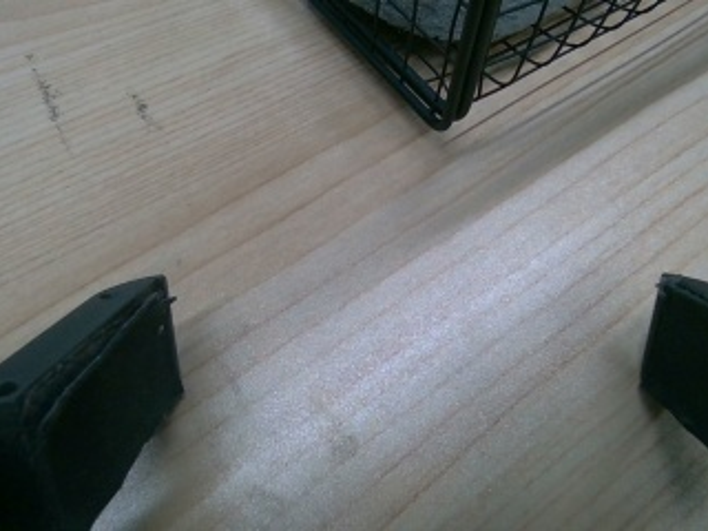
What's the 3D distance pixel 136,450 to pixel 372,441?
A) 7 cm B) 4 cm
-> B)
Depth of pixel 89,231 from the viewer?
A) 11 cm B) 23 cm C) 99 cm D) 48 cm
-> A)
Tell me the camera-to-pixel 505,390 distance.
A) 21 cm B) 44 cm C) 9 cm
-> C)
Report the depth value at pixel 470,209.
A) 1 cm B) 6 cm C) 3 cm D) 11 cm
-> D)
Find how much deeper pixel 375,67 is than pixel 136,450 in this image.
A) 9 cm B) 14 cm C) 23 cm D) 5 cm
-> D)
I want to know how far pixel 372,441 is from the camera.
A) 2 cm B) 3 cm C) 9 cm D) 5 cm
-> C)
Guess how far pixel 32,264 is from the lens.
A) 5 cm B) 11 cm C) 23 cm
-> B)
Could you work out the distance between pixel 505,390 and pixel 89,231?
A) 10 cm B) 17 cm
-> A)
